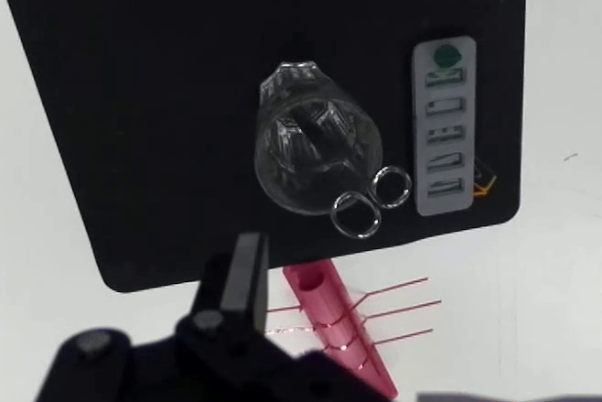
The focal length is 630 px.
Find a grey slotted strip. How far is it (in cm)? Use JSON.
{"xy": [444, 124], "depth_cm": 50.6}
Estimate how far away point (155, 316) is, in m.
0.559
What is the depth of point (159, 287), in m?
0.547
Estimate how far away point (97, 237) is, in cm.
51.7
